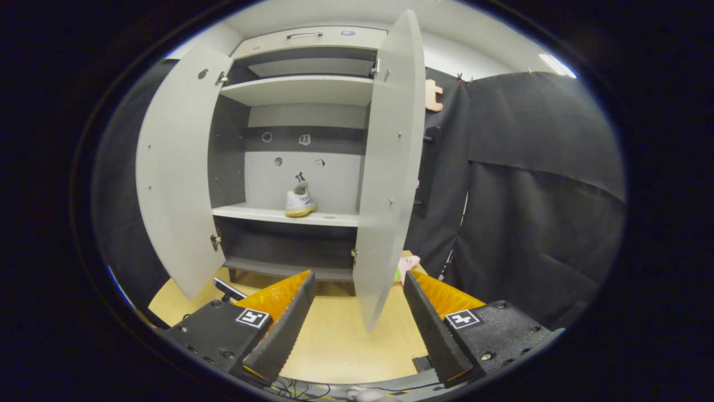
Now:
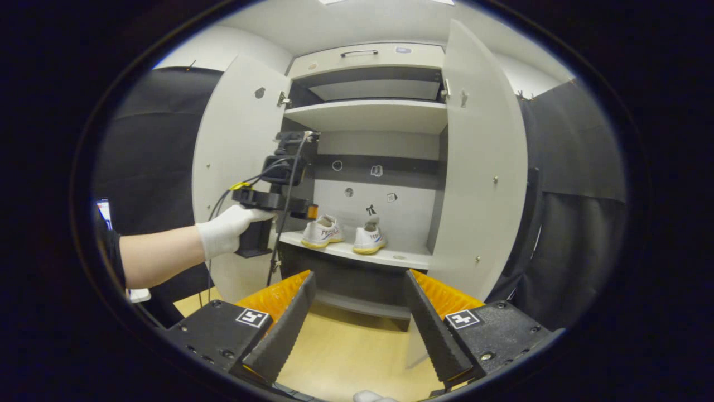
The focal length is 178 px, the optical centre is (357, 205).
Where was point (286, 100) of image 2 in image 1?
[225, 79]
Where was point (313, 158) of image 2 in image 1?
[243, 131]
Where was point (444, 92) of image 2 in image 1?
[373, 70]
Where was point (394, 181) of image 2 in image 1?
[322, 149]
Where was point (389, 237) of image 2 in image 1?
[319, 200]
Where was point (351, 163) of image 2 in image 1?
[280, 134]
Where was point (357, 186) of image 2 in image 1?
[286, 155]
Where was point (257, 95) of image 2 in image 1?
[200, 76]
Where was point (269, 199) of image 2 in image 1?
moved
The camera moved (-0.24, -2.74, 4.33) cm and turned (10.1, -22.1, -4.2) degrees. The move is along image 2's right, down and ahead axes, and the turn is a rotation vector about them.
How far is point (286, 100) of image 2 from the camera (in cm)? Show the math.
Same point in image 1: (225, 79)
Lens distortion: too large to triangulate
Depth by eye ≈ 44.2 cm
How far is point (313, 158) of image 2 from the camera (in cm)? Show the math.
Same point in image 1: (243, 131)
Lens distortion: too large to triangulate
Depth by eye ≈ 71.1 cm
